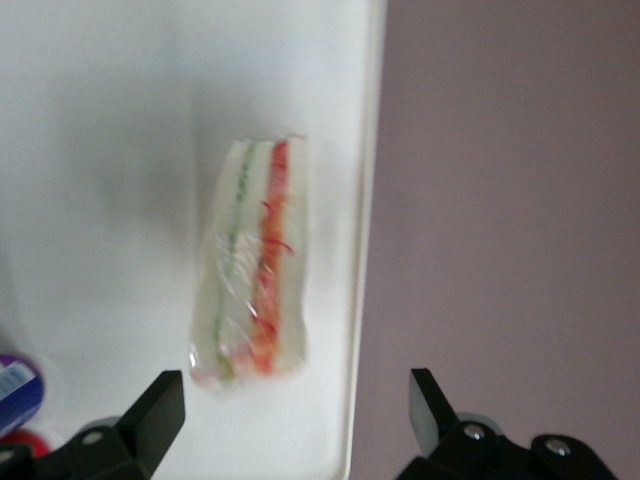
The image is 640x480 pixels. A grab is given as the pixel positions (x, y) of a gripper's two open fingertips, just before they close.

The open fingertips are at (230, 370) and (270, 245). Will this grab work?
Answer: No

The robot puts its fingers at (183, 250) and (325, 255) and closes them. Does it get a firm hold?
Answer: Yes

